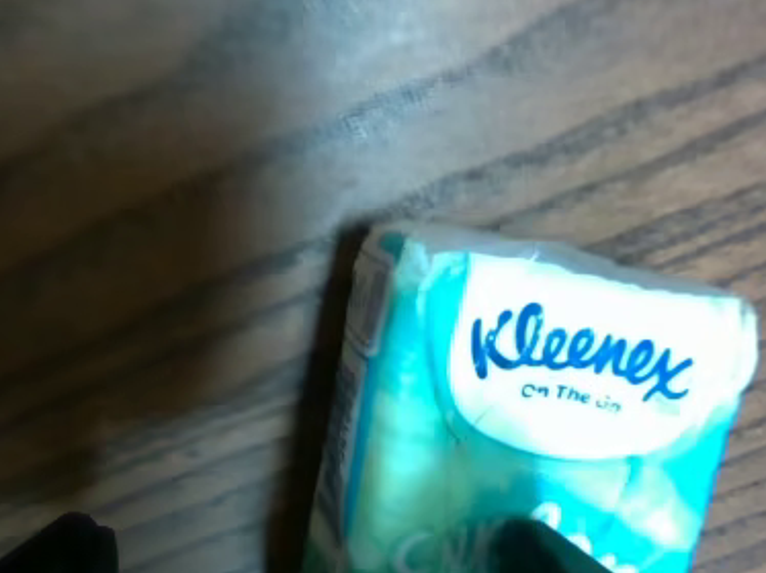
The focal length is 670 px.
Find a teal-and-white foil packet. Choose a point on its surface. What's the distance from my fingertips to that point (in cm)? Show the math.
Where the fingertips would meet: at (298, 551), depth: about 9.5 cm
Teal-and-white foil packet: at (545, 367), depth: about 8.5 cm
Ahead = object depth - fingertip depth = 8.5 - 9.5 = -1.0 cm
Right of the fingertips: about 3.2 cm
Down from the fingertips: about -2.7 cm
Distance = sqrt(ahead^2 + right^2 + down^2) = sqrt((-1.0)^2 + 3.2^2 + (-2.7)^2) = 4.3 cm
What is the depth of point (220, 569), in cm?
11.4
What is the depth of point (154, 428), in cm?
10.6
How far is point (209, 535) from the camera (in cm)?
11.2
